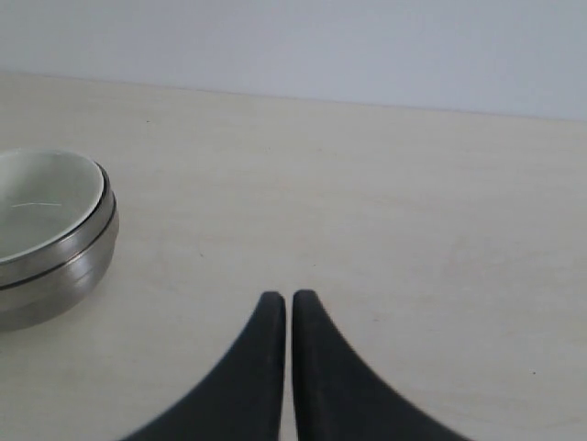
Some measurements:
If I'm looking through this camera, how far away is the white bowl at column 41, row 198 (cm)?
35.7
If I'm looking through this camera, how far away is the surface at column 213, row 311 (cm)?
33.7
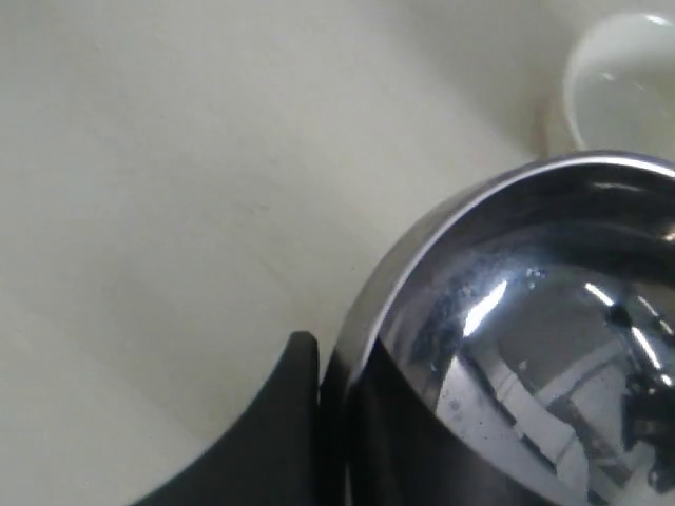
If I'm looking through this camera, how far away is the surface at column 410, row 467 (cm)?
6.7
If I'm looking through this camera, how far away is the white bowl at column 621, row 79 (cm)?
35.7
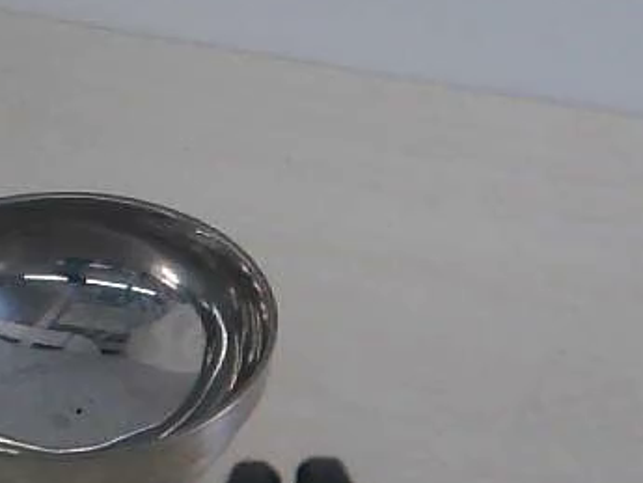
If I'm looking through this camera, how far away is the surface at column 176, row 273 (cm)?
35.2
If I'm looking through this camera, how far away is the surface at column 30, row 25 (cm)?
64.7
